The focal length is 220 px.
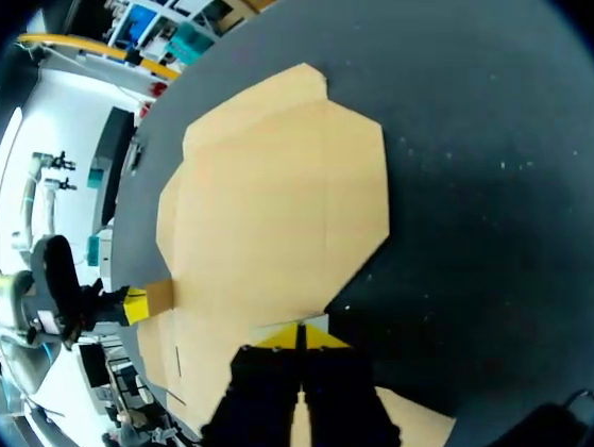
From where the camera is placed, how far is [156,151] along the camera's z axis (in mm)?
334

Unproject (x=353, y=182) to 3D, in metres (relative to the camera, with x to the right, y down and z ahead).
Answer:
(0.030, -0.022, 0.116)

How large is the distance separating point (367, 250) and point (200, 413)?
271 mm

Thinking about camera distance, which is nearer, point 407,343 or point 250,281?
point 407,343

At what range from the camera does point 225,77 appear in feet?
0.769

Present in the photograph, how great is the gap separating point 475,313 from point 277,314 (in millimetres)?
115

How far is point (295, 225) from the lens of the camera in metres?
0.135

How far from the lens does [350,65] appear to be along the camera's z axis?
133 millimetres

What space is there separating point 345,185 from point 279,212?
47 millimetres

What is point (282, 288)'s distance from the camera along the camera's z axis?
134 millimetres

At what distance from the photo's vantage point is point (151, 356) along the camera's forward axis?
0.223m

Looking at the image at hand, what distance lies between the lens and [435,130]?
0.316 feet

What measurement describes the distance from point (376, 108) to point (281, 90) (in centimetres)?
8.5

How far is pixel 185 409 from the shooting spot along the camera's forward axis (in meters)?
0.193

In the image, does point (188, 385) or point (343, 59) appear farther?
point (188, 385)

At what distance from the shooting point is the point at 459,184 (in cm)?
8.7

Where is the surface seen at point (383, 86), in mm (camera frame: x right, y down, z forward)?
(55, -89, 116)

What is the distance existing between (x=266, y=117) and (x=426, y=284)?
16.5 centimetres

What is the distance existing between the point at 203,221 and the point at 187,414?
0.860ft

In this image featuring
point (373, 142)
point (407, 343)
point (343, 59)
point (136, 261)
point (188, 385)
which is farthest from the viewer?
point (136, 261)

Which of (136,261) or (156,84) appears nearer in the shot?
(136,261)

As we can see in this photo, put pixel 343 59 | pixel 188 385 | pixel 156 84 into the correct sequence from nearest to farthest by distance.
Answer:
1. pixel 343 59
2. pixel 188 385
3. pixel 156 84

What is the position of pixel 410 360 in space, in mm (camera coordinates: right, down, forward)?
(58, 68, 86)
